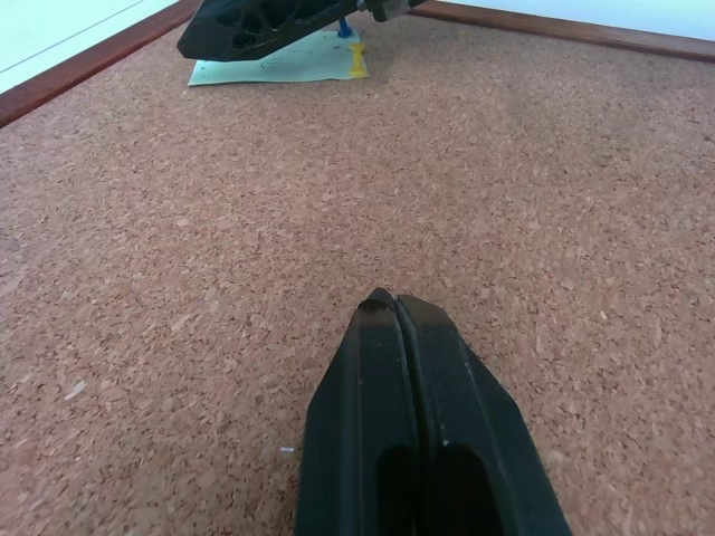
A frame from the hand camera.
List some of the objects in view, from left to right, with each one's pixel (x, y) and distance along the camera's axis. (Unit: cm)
- light green paper: [322, 55], 20.0 cm
- yellow push pin: [358, 69], 19.1 cm

